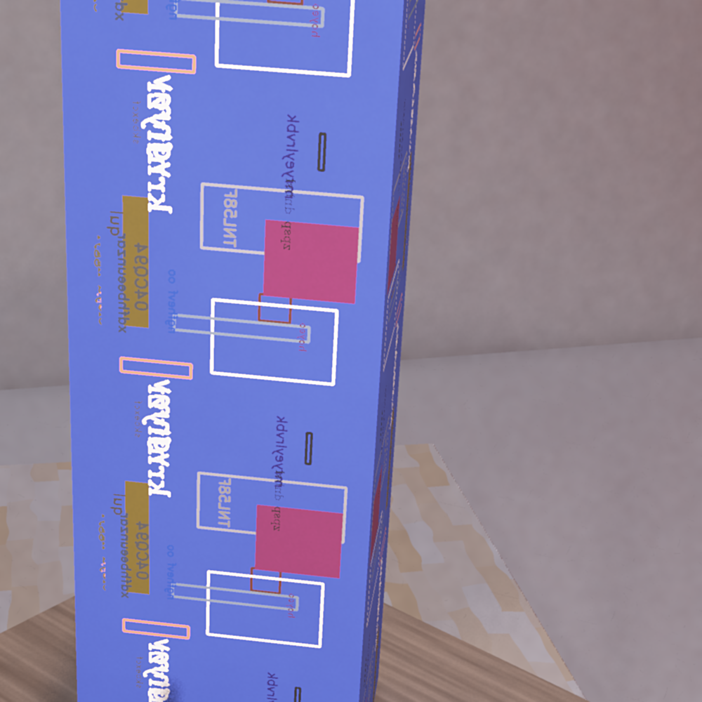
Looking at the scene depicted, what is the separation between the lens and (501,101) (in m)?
3.293

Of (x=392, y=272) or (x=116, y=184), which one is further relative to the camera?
(x=392, y=272)

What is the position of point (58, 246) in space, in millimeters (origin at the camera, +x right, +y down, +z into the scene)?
(-626, -225, 3111)

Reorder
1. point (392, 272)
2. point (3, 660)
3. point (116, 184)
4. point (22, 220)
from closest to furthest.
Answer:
point (116, 184), point (392, 272), point (3, 660), point (22, 220)

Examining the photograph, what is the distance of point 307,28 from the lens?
29.2cm

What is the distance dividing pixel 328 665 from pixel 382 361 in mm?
78

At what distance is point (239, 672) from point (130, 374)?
8.1 centimetres

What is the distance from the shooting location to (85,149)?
1.008ft

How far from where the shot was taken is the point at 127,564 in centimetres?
34.5

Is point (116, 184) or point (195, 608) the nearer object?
point (116, 184)

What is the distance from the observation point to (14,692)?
0.418 m

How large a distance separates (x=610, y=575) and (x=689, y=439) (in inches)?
25.37

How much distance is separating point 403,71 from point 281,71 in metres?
0.026

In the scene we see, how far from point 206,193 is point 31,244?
9.401 feet

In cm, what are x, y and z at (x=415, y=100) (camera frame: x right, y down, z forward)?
(1.6, -6.1, 35.6)

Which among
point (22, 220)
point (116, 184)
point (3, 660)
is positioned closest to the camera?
point (116, 184)

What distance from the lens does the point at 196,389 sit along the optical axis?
325 millimetres

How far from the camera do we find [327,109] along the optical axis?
11.72 inches

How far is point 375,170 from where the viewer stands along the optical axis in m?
0.301

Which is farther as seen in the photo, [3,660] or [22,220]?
[22,220]

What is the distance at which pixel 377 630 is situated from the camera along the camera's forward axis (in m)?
0.404

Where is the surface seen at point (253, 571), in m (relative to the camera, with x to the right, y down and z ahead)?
(-0.023, 0.052, 0.341)

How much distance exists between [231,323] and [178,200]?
1.16 inches
